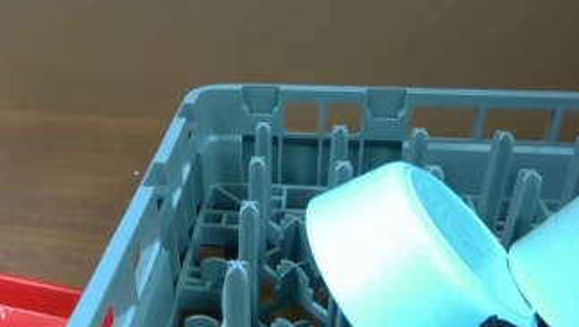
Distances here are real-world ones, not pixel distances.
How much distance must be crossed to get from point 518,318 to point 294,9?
0.398m

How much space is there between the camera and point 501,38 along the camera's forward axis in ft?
1.925

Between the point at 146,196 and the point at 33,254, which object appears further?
the point at 33,254

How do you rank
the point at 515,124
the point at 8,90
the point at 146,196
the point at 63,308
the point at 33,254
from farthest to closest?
the point at 8,90
the point at 515,124
the point at 33,254
the point at 63,308
the point at 146,196

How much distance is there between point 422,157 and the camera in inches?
17.94

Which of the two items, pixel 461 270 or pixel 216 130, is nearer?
pixel 461 270

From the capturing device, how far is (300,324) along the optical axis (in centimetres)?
33.2

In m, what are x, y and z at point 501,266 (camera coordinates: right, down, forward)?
(0.098, 0.048, 0.296)

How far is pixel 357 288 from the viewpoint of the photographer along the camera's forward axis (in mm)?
259

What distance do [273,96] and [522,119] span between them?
187 millimetres

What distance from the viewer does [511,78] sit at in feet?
1.982

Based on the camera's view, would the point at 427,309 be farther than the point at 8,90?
No

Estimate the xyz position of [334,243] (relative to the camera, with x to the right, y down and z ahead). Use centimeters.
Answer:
(1.9, 3.6, 27.3)

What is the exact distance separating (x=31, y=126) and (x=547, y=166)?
50.2 cm

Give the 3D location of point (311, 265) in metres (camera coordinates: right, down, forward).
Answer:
(0.011, 0.062, 0.371)

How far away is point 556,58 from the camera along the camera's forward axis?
1.945 ft

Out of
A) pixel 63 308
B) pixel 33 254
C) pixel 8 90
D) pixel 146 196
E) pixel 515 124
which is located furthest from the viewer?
pixel 8 90

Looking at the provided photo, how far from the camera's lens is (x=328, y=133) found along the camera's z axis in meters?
0.461

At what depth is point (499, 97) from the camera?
0.446 meters

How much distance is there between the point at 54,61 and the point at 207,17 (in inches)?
7.39

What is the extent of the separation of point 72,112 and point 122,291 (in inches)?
17.30

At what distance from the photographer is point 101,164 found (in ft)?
1.791

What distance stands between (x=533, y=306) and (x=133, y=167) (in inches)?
14.50
